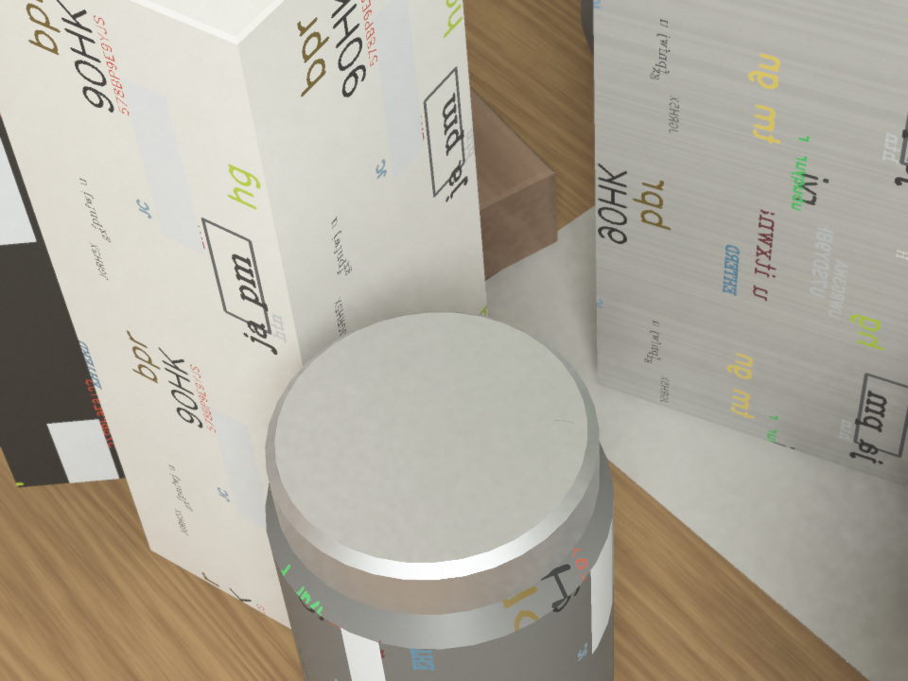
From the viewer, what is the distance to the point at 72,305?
415 millimetres

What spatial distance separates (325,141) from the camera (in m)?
0.344

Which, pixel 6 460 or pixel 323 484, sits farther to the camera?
pixel 6 460

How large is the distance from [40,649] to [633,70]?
0.211 meters

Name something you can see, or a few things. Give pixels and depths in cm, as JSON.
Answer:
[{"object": "jar", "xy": [443, 507], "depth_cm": 31.3}]

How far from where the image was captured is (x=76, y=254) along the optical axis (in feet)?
1.300

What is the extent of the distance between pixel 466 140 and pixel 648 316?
110mm

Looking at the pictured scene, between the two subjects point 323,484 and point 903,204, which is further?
point 903,204

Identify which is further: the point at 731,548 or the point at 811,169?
the point at 731,548

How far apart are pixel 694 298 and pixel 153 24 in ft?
0.645

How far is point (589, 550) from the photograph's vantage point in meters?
0.327

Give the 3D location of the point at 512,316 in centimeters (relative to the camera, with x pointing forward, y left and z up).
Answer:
(53.8, -1.7, 0.7)

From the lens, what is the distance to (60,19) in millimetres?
334

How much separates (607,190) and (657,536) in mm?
94

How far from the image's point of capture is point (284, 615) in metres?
0.470

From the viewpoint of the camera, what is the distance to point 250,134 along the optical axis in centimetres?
32.4

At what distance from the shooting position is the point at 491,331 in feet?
1.107

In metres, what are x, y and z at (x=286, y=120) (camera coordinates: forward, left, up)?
(0.330, 0.030, 0.039)
